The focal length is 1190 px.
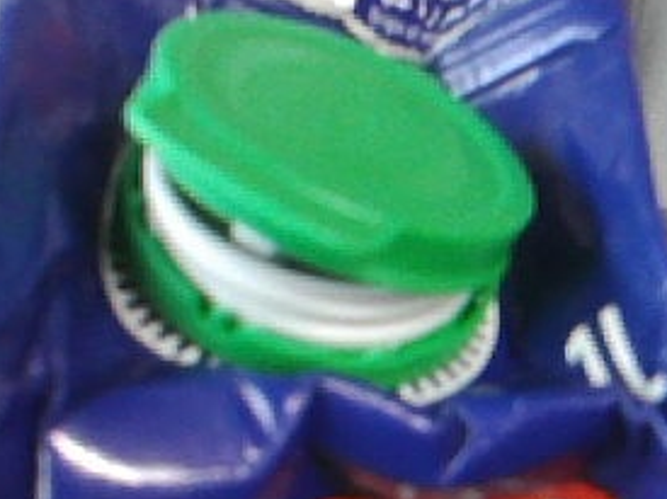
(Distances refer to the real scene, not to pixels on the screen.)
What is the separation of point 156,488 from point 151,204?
20mm

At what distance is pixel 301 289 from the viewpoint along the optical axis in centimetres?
7.6

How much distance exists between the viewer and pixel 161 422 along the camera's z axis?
0.072 metres

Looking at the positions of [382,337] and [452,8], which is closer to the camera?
[382,337]

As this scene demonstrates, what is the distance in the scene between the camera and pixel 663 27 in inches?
20.44

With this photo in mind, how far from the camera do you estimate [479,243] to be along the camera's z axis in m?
0.078

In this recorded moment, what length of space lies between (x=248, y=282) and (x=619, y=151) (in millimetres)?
32

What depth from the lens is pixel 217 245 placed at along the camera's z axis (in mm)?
77

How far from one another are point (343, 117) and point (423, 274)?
1.4cm

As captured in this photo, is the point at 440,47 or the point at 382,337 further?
the point at 440,47

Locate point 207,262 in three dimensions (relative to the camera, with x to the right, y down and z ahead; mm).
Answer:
(-8, 1, 77)

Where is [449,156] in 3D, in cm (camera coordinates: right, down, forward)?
(0.8, -0.7, 8.5)

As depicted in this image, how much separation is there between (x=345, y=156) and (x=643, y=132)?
2.6cm

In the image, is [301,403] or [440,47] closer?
[301,403]

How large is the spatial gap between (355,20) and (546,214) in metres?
0.026

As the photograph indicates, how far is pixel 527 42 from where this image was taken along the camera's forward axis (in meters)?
0.101

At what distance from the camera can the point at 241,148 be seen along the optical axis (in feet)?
0.252

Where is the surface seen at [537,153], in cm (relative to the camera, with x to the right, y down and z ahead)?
(1.6, -0.8, 9.5)

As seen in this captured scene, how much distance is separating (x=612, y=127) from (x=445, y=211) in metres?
0.021

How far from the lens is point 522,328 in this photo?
9.0 centimetres

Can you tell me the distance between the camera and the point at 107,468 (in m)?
0.069
